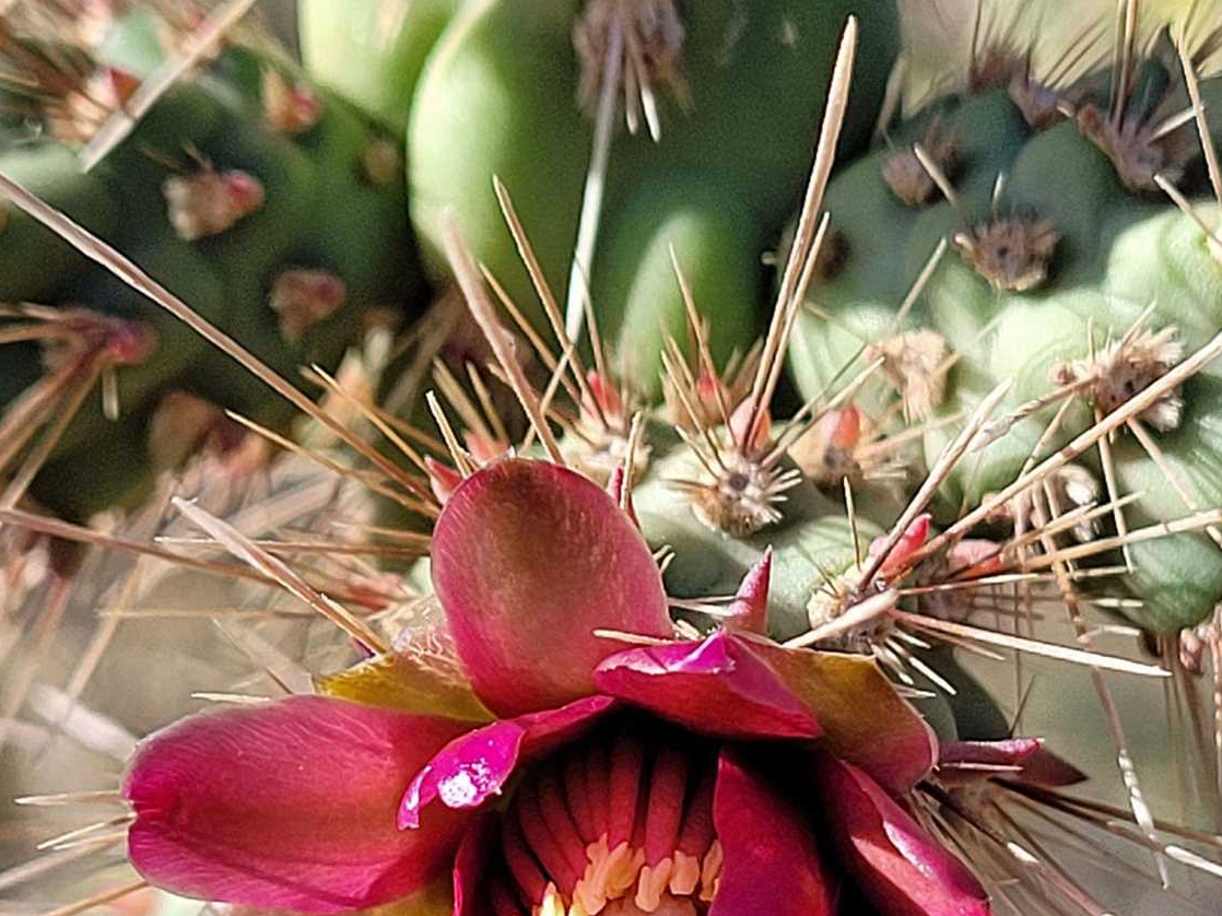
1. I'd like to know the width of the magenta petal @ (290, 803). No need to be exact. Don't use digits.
one centimetre
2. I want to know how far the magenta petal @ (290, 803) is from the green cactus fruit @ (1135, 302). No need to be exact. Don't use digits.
five centimetres
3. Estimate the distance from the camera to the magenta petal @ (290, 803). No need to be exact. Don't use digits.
fourteen centimetres
